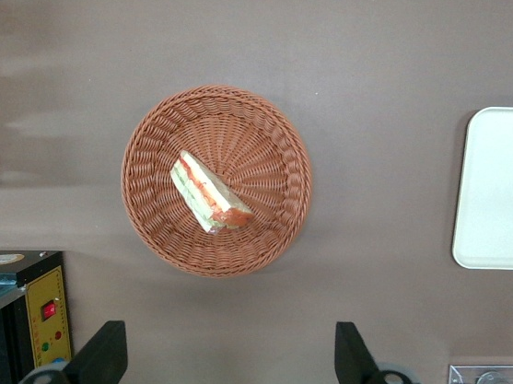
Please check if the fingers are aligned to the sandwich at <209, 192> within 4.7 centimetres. no
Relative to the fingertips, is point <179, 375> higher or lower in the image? lower
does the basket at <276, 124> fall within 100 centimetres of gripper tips yes
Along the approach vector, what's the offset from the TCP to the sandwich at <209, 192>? about 0.346 metres
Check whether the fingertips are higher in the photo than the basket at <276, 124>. no
